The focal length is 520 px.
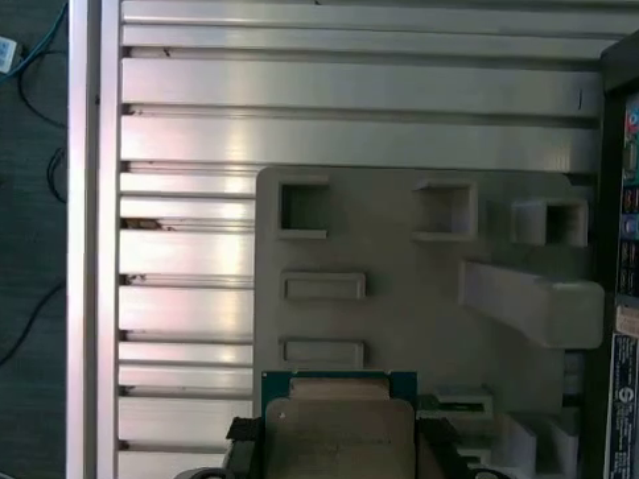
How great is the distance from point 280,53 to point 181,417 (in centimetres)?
26.7

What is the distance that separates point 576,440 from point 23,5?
1350mm

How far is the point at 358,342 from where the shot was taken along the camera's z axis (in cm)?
35.6

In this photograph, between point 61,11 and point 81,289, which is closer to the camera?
point 81,289

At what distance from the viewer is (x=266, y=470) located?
0.142 metres

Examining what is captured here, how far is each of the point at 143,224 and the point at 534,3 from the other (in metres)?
0.315

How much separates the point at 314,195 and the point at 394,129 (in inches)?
2.84

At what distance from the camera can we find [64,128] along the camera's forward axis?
1.172m

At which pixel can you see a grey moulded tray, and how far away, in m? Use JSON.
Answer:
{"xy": [416, 260], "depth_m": 0.362}

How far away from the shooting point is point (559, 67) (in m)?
0.369

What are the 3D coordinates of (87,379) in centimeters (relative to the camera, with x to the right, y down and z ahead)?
(-16.5, 9.9, 36.5)

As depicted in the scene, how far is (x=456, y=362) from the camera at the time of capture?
365 millimetres

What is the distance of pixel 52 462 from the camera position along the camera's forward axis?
1.211 meters

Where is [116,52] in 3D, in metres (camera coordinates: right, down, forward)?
(-0.140, -0.130, 0.356)

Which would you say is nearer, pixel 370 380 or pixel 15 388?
pixel 370 380

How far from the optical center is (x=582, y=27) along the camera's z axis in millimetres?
365

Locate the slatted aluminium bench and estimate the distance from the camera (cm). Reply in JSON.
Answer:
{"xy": [350, 87], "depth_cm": 36.2}

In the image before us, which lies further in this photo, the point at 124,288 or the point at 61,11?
the point at 61,11

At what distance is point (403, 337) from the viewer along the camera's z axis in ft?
1.191
